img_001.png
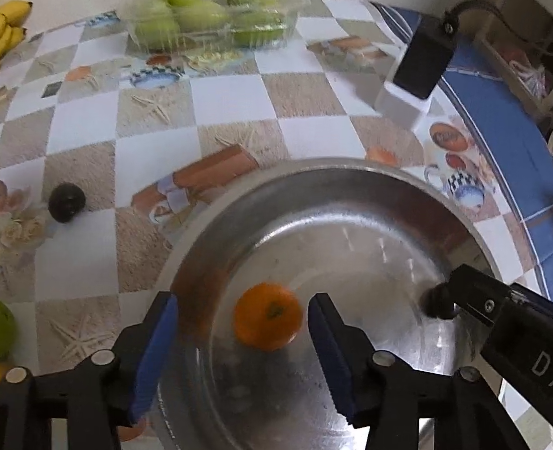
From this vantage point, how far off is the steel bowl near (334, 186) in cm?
20.0 centimeters
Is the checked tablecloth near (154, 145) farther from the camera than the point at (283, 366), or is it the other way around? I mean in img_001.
The checked tablecloth near (154, 145)
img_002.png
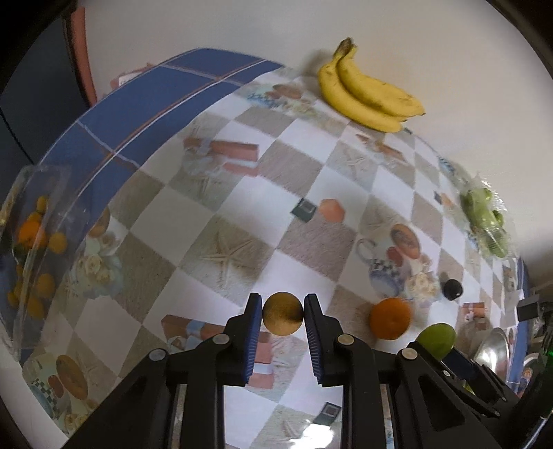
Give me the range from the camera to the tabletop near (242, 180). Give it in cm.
21.1 centimeters
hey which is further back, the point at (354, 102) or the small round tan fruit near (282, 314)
The point at (354, 102)
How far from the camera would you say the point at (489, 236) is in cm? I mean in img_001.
23.2 centimeters
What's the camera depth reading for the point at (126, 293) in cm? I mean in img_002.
14.9 centimeters
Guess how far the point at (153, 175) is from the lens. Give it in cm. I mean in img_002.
19.3 centimeters
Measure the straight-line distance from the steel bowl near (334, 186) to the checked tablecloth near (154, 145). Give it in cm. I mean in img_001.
13.7 centimeters
